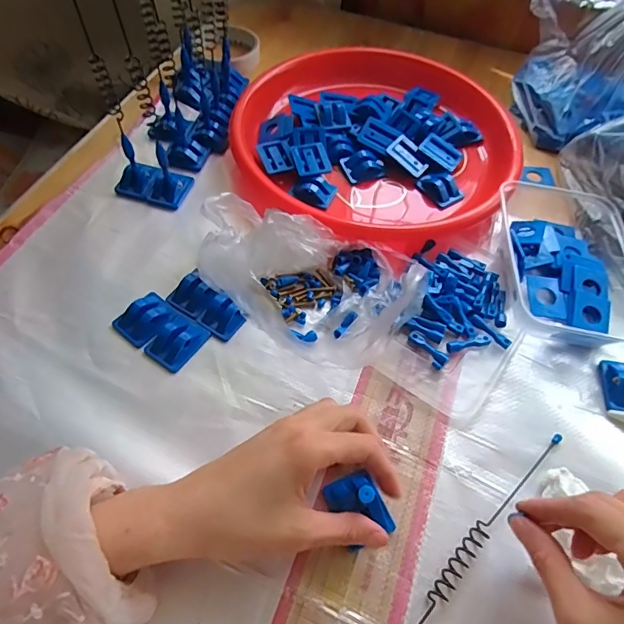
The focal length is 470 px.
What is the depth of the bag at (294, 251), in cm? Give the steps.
Edges: (203, 214), (420, 307)
Actual span: about 19.8 cm
Span in pixels = sqrt((420 - 203)^2 + (307 - 214)^2) = 236 px
Distance from the camera = focal length * actual span / span in pixels = 470 * 19.8 / 236 = 39.4 cm
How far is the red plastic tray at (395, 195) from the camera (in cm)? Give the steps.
Edges: (229, 147), (522, 147)
Actual span: about 31.4 cm
Span in pixels = 522 - 229 = 293 px
Distance from the camera = focal length * actual span / span in pixels = 470 * 31.4 / 293 = 50.4 cm
